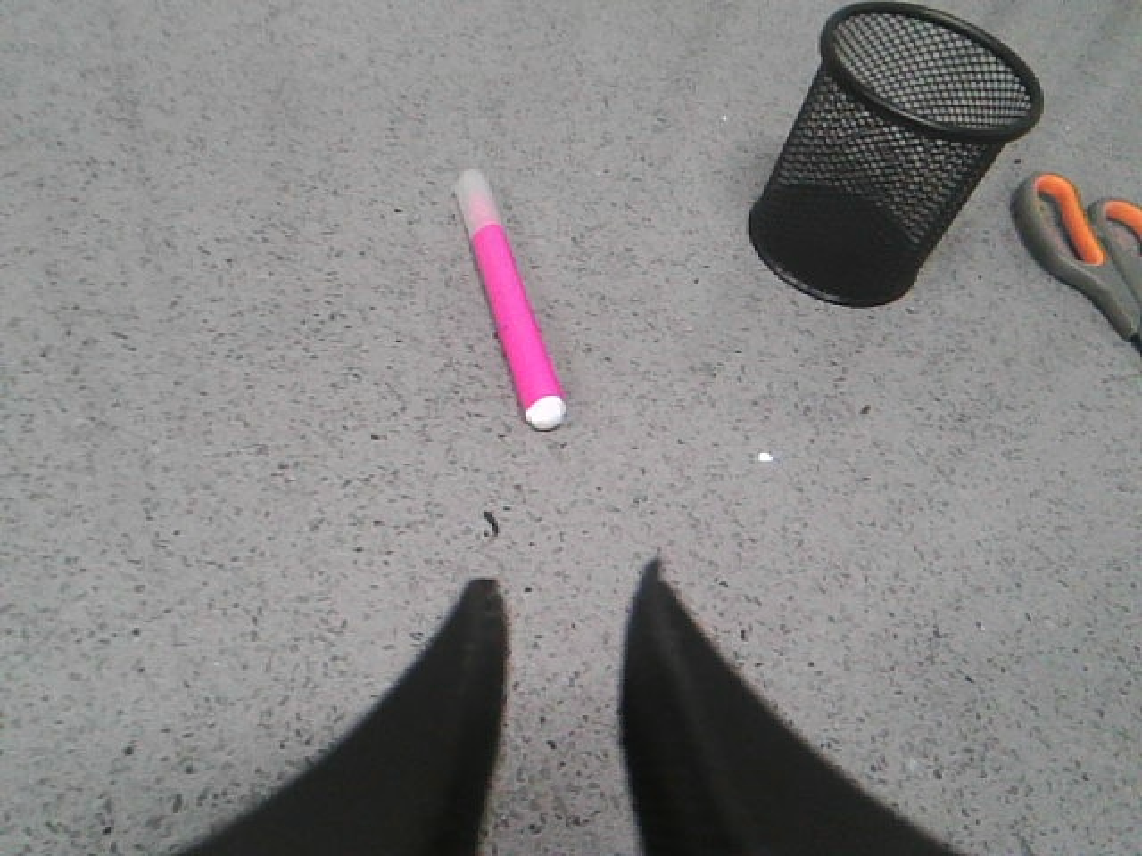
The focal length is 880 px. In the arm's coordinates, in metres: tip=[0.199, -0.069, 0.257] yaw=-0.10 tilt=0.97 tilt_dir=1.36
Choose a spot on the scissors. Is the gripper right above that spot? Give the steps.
Scissors: pixel (1092, 248)
Spot straight below the gripper: (463, 830)
Offset right in the image ≈ 0.287 m
Offset up in the image ≈ 0.269 m
Image right, in the arm's axes = (cos(yaw), sin(yaw)) = (cos(-0.10), sin(-0.10)) = (0.995, -0.100)
Image up, in the arm's axes = (-sin(yaw), cos(yaw)) = (0.100, 0.995)
Move = offset right · image right + offset up · image up = 0.287 · (0.995, -0.100) + 0.269 · (0.100, 0.995) = (0.312, 0.239) m
Goal = tip + move = (0.199, -0.069) + (0.312, 0.239) = (0.511, 0.170) m
Distance to move = √(0.312² + 0.239²) = 0.393 m
Lined up (within 0.02 m)? 0.393 ≥ 0.02, so no
